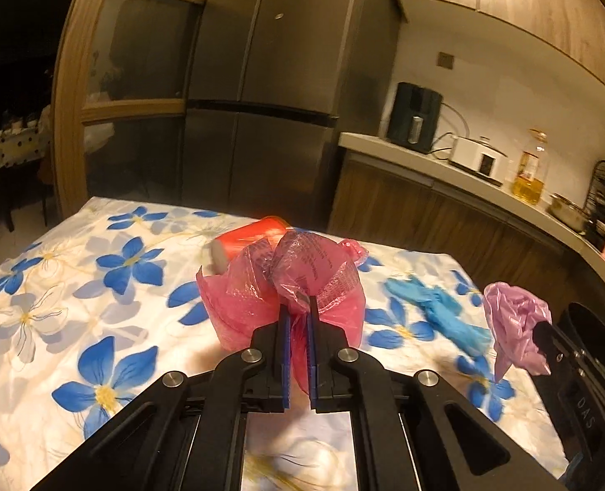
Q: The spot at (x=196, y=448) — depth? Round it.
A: I'd estimate 4 centimeters.
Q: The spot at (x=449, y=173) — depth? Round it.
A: I'd estimate 68 centimeters.
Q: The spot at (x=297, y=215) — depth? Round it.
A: I'd estimate 87 centimeters.
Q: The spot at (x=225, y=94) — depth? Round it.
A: I'd estimate 82 centimeters.
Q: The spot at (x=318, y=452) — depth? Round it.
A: I'd estimate 13 centimeters.
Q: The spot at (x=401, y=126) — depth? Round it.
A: I'd estimate 94 centimeters.
